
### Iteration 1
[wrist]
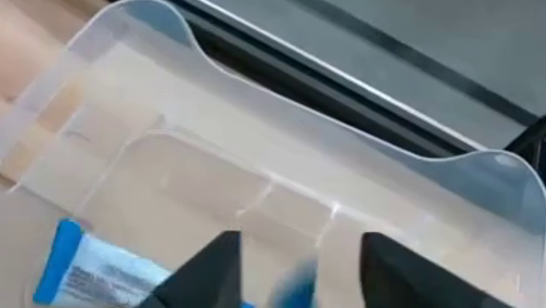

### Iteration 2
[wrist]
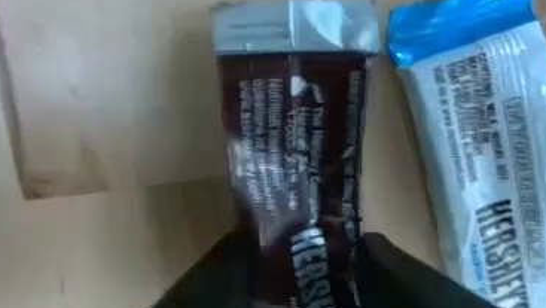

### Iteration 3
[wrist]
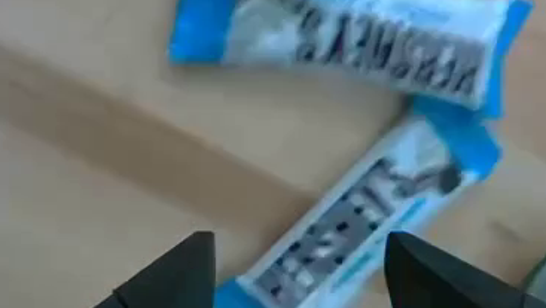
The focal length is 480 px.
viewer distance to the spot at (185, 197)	0.13 m
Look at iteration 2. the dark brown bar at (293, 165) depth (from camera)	0.08 m
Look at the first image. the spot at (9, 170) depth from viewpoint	0.24 m
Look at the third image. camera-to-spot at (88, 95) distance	0.12 m
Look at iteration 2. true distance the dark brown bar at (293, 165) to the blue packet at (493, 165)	0.04 m
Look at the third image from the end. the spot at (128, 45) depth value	0.30 m
